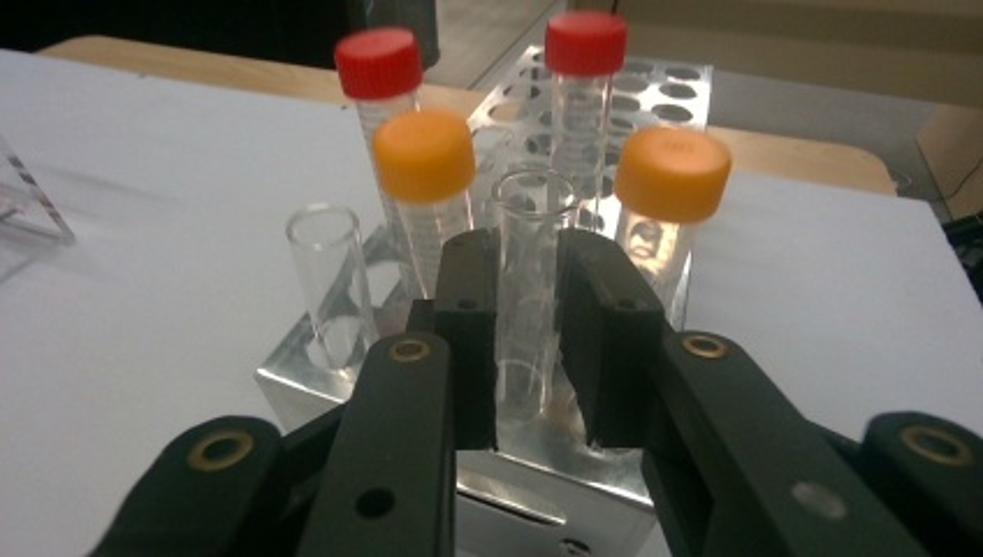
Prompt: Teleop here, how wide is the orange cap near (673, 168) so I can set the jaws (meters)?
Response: about 0.019 m

